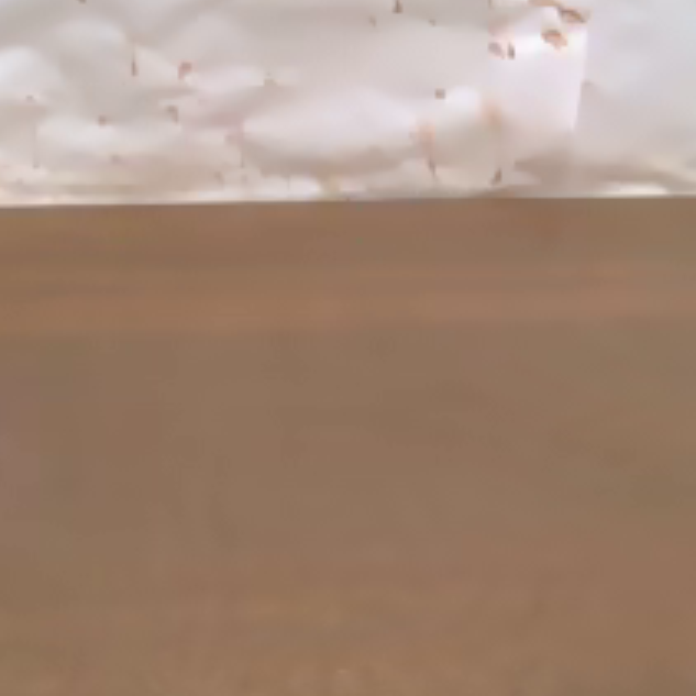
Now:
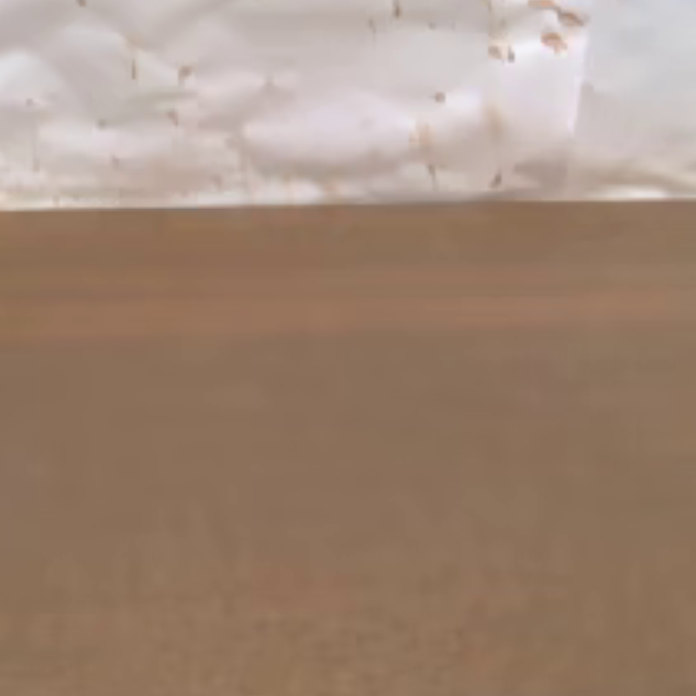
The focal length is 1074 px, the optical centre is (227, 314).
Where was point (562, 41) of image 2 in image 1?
[563, 37]
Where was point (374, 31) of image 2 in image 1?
[375, 28]
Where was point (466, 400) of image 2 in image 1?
[467, 397]
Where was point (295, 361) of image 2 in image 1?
[295, 358]
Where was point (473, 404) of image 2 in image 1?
[474, 401]
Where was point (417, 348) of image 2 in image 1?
[417, 344]
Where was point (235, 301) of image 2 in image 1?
[236, 298]
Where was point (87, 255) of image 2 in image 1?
[87, 252]
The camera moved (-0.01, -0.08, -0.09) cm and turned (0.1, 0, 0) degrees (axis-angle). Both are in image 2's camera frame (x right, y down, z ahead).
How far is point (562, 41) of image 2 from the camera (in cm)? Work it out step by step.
Match in image 1: (563, 37)
Lens distortion: small
Without the rotation = (563, 37) rotated by (-0.1, 0, 0) degrees = (563, 39)
Disparity in y = 39 - 41 = -2 px, too small to triangulate
Estimated depth: about 60.5 cm
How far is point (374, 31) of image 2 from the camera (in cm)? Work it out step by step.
Match in image 1: (375, 28)
Lens distortion: small
Without the rotation = (375, 28) rotated by (-0.1, 0, 0) degrees = (375, 30)
Disparity in x = 375 - 374 = 1 px, too small to triangulate
Estimated depth: about 59.3 cm
